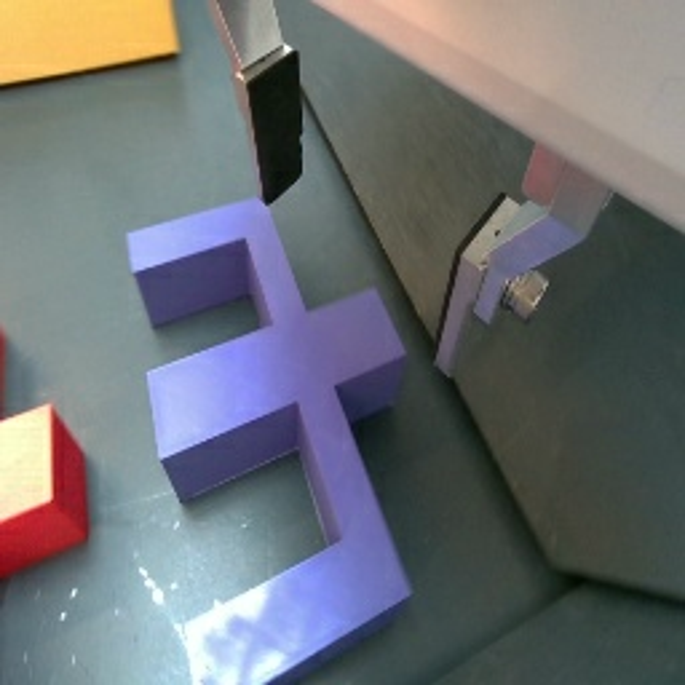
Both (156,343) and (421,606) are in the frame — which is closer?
(421,606)

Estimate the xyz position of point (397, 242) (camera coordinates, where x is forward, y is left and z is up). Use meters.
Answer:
(0.228, -0.034, 0.041)

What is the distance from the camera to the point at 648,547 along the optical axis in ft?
0.467

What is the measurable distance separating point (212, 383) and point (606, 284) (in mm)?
156

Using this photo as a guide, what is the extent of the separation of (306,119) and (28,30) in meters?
0.193

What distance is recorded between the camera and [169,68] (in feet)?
1.058

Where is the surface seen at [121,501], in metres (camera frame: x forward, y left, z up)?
(0.169, 0.087, -0.049)

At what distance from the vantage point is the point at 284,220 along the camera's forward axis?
251mm

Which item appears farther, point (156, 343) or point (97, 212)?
point (97, 212)

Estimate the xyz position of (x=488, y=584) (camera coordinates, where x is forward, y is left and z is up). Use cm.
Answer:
(16.3, -6.0, -7.2)

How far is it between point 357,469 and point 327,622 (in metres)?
0.039

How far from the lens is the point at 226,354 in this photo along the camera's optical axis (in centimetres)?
16.9

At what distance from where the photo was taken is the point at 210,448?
0.509 feet

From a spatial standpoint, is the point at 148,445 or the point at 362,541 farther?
the point at 148,445

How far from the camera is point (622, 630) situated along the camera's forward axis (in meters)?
0.139

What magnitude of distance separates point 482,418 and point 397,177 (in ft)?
0.364

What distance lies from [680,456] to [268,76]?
17.3 centimetres

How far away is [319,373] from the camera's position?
16.7 cm

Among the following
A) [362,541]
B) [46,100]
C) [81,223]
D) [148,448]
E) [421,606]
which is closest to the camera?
[362,541]

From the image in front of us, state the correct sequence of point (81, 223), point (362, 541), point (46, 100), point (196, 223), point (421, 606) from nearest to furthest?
point (362, 541)
point (421, 606)
point (196, 223)
point (81, 223)
point (46, 100)

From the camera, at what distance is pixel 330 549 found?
136mm

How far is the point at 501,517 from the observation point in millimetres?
176

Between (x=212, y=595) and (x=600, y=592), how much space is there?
14.3 cm
